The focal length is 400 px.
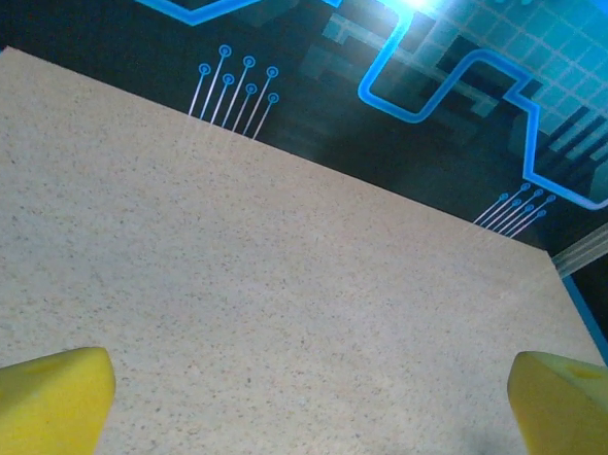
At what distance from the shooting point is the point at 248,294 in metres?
0.490

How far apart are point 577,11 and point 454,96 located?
18.4cm

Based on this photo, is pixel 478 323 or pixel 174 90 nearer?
pixel 174 90

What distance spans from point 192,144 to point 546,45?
0.540 metres

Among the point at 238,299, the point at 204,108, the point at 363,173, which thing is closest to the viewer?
the point at 238,299

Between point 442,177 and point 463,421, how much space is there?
42.3 centimetres

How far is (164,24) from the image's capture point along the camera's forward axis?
0.541 meters

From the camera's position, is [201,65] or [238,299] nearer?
[238,299]

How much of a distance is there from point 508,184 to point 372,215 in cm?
29.2

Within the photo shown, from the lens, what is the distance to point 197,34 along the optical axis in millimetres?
552

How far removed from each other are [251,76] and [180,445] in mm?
488

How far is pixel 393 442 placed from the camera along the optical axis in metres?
0.457

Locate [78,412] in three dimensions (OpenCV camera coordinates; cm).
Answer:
(-4.6, 3.8, 8.1)

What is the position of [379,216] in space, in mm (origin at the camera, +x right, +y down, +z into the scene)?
(135, -19, 713)

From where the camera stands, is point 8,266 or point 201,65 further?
point 201,65

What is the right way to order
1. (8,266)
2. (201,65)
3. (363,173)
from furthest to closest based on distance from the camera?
(363,173) → (201,65) → (8,266)

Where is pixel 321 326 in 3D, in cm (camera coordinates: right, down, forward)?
(2.2, 12.6, 51.0)

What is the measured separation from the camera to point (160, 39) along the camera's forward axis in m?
0.556

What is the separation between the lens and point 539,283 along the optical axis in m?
0.828

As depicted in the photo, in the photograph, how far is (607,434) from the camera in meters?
0.064

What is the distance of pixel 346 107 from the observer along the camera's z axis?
2.112 feet

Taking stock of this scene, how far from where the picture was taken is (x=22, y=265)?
390 millimetres

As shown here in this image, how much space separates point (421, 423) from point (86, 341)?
391mm
